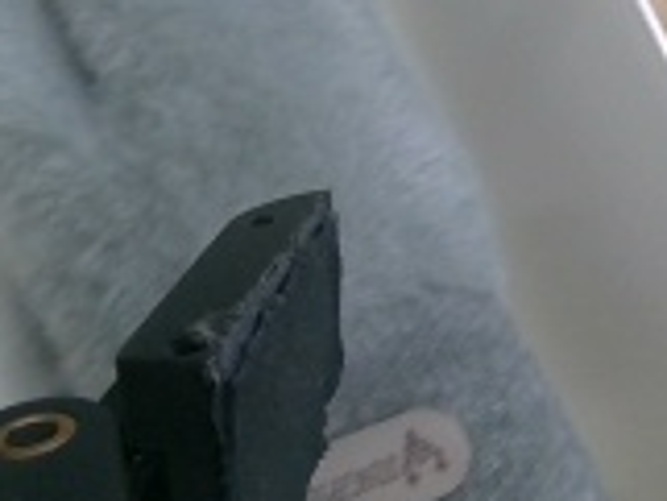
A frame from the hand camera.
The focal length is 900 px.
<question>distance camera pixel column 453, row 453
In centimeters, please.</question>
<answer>Roughly 16.8 centimeters.</answer>
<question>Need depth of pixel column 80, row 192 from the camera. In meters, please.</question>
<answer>Approximately 0.178 meters.</answer>
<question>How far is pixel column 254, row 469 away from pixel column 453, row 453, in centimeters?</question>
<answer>My estimate is 9.6 centimeters.</answer>
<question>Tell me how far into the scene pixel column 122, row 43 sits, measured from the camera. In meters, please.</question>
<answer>The depth is 0.190 meters.</answer>
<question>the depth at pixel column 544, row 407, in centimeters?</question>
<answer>17.6 centimeters from the camera.</answer>
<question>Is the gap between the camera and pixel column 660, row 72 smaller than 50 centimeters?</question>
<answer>Yes.</answer>
